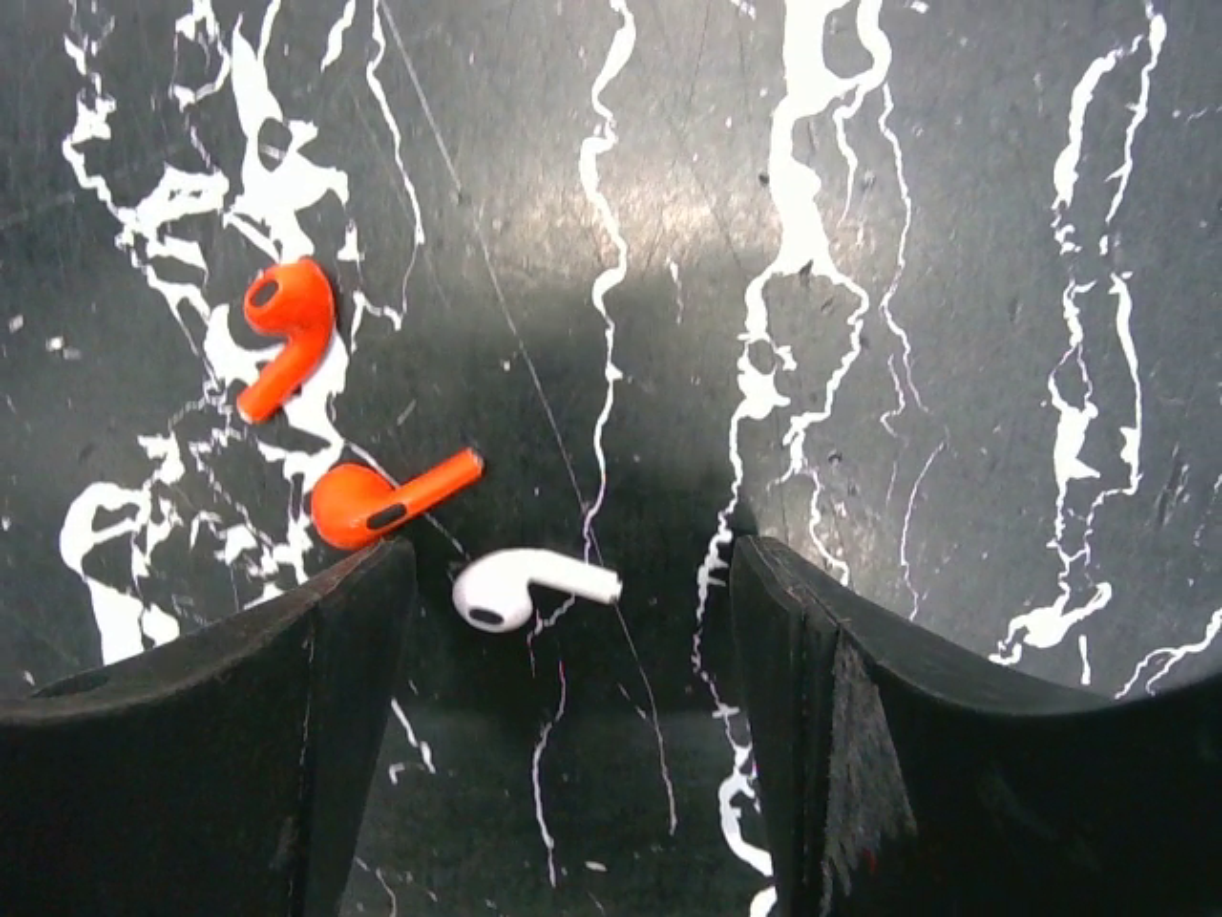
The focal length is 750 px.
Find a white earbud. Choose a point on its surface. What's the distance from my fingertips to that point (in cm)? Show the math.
Where the fingertips would meet: pixel (571, 550), depth ≈ 14.9 cm
White earbud: pixel (493, 602), depth ≈ 15.0 cm
Ahead = object depth − fingertip depth = 15.0 − 14.9 = 0.1 cm
Right of the fingertips ≈ -1.6 cm
Down from the fingertips ≈ 1.0 cm
Total distance = √(ahead² + right² + down²) = √(0.1² + (-1.6)² + 1.0²) = 1.9 cm
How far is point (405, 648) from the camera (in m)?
0.16
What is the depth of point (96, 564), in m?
0.15
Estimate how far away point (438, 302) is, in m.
0.14
